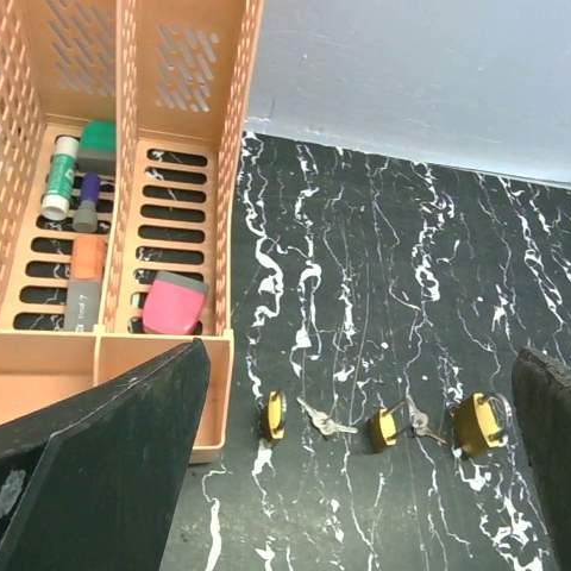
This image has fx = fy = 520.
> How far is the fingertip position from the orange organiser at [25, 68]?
~16.5 inches
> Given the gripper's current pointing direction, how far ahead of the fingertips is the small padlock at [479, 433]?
~4.2 inches
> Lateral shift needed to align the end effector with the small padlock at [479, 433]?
4.0 inches to the right
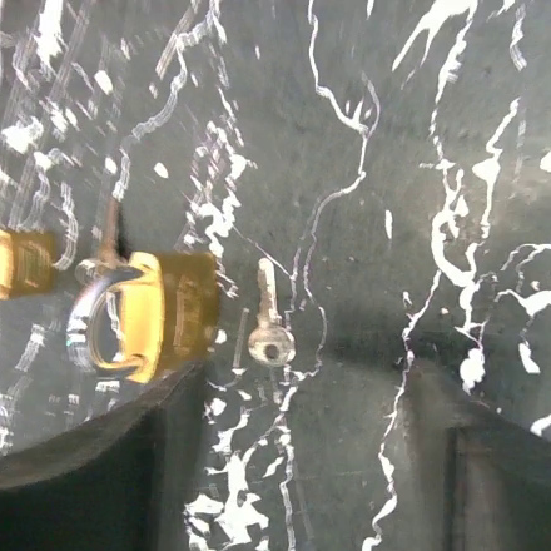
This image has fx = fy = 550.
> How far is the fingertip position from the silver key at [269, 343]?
~3.0 inches
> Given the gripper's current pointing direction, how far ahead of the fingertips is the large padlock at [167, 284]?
~2.0 inches
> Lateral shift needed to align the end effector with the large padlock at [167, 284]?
2.0 inches to the left
